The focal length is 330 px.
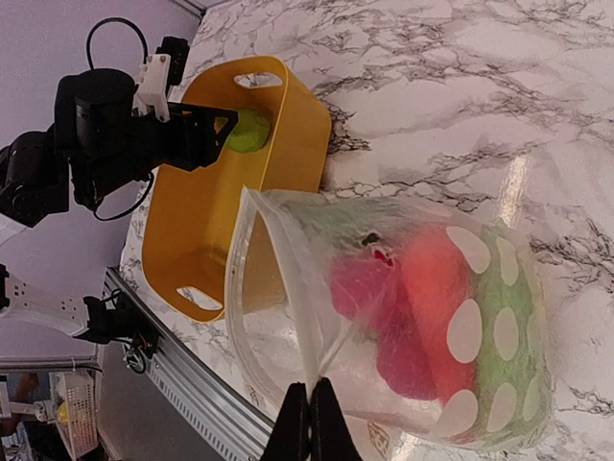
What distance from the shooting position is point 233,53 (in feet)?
1.89

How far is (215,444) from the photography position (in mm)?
465

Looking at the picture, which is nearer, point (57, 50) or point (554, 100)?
point (554, 100)

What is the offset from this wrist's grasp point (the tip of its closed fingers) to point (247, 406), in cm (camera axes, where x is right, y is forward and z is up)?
(-7.8, 34.2, -21.0)

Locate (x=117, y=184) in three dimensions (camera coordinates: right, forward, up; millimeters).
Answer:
(-180, 294, 43)

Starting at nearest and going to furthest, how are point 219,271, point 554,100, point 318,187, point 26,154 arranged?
point 26,154
point 554,100
point 318,187
point 219,271

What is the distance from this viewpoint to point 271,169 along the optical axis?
0.32 meters

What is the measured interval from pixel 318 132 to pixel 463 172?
171 mm

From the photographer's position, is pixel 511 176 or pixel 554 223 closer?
pixel 554 223

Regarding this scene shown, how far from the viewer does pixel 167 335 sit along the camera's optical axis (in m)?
0.57

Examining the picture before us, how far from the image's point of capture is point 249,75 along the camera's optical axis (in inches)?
15.67

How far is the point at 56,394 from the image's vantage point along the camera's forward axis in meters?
0.80

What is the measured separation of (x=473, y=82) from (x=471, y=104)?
0.03 meters

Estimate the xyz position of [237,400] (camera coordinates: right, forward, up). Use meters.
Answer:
(-0.093, 0.448, -0.258)

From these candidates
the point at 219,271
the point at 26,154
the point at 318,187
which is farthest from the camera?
the point at 219,271

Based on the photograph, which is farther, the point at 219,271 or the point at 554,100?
the point at 219,271

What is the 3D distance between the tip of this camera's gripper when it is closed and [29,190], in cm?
28.8

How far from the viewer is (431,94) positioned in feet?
1.12

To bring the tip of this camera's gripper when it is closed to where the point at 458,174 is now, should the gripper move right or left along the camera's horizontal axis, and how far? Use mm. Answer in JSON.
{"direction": "right", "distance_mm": 164}

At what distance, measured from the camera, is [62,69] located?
548 mm

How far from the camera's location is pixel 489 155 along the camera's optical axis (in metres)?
0.30

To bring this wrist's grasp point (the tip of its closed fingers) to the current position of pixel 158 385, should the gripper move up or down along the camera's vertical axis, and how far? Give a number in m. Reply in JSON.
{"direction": "down", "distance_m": 0.265}

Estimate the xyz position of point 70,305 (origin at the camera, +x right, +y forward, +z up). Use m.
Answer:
(-0.414, 0.491, -0.141)

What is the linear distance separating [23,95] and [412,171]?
2.495 feet

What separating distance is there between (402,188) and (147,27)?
2.455ft

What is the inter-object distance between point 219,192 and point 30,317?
15.22 inches

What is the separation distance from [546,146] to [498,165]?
57mm
